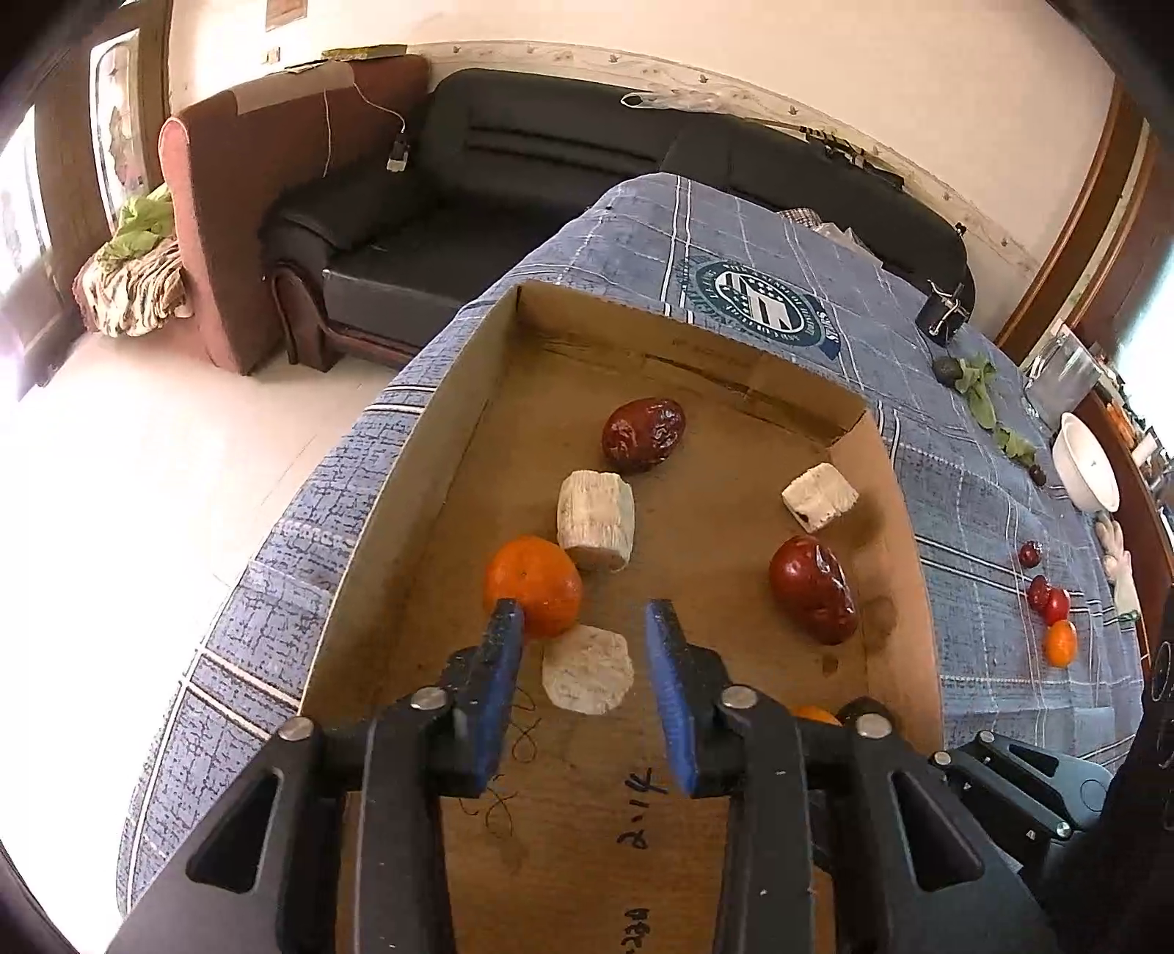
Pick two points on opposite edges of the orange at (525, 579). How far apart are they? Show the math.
Actual size ~ 3.1 cm
Edge pixels: (491, 559), (579, 612)
Size in pixels = sqrt((579 - 491)**2 + (612 - 559)**2) = 103 px
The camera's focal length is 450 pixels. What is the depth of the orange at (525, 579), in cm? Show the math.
Depth = focal length * actual size / size in pixels = 450 * 3.1 / 103 = 13.5 cm
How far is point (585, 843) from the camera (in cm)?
10.9
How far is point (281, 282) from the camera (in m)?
0.986
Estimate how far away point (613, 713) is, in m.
0.135
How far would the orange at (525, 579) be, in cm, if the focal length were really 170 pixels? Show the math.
Depth = focal length * actual size / size in pixels = 170 * 3.1 / 103 = 5.1 cm
